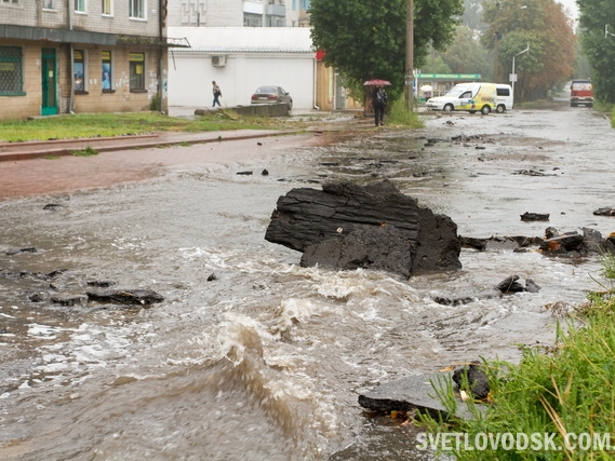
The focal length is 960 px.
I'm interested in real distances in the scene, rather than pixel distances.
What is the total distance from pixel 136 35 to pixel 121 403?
40.4 meters

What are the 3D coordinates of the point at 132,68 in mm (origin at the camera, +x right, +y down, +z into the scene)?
(-8056, -7460, 44176)

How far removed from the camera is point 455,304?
24.2 feet

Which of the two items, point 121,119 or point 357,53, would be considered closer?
point 121,119

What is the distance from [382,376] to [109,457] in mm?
1793

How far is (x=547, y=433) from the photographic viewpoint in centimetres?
359

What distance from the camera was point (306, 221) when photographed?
933cm

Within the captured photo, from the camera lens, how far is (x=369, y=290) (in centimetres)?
764

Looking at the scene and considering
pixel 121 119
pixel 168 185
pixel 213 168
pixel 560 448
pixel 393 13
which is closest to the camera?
pixel 560 448

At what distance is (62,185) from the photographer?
15376mm

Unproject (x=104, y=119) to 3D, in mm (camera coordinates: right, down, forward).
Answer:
(-7423, -4067, 35078)

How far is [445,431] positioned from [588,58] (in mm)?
73330

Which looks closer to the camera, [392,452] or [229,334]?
[392,452]

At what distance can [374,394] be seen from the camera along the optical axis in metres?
5.01

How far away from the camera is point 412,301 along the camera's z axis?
293 inches

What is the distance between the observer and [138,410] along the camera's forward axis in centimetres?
498

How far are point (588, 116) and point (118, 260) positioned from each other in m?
53.1

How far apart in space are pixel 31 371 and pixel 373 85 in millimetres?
41212

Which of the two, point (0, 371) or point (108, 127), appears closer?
point (0, 371)

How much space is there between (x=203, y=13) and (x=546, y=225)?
7145cm

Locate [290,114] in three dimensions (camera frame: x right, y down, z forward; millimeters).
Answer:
(-899, -6015, 49882)

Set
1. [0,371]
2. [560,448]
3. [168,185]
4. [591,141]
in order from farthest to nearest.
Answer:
[591,141] → [168,185] → [0,371] → [560,448]

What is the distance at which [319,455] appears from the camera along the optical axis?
4422mm
